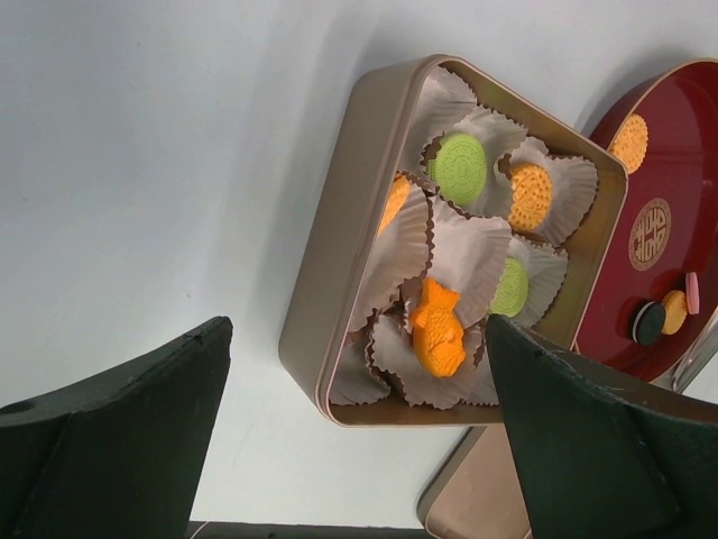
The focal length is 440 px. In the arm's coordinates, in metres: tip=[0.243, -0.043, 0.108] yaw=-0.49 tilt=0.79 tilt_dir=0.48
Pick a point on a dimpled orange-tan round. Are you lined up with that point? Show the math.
Dimpled orange-tan round: pixel (532, 188)
Going straight down, the gripper lands at: (266, 266)
Offset right in the image ≈ 0.185 m
Offset up in the image ≈ 0.035 m
Image right, in the arm's axes = (cos(yaw), sin(yaw)) = (cos(-0.49), sin(-0.49)) = (0.882, -0.471)
Image up, in the arm's axes = (-sin(yaw), cos(yaw)) = (0.471, 0.882)
Move = offset right * image right + offset up * image up = 0.185 * (0.882, -0.471) + 0.035 * (0.471, 0.882) = (0.180, -0.056) m
Target = tip + move = (0.243, -0.043) + (0.180, -0.056) = (0.423, -0.099) m
Length of the move = sqrt(0.180^2 + (-0.056)^2) = 0.189 m
Lined up (within 0.02 m)? 0.189 >= 0.02, so no
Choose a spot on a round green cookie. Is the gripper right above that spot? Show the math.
Round green cookie: pixel (457, 168)
Going straight down, the gripper lands at: (266, 266)
Offset right in the image ≈ 0.119 m
Offset up in the image ≈ 0.049 m
Image right, in the arm's axes = (cos(yaw), sin(yaw)) = (cos(-0.49), sin(-0.49)) = (0.882, -0.471)
Image up, in the arm's axes = (-sin(yaw), cos(yaw)) = (0.471, 0.882)
Move = offset right * image right + offset up * image up = 0.119 * (0.882, -0.471) + 0.049 * (0.471, 0.882) = (0.128, -0.013) m
Target = tip + move = (0.243, -0.043) + (0.128, -0.013) = (0.371, -0.056) m
Length of the move = sqrt(0.128^2 + (-0.013)^2) = 0.129 m
Lined up (within 0.02 m)? 0.129 >= 0.02, so no
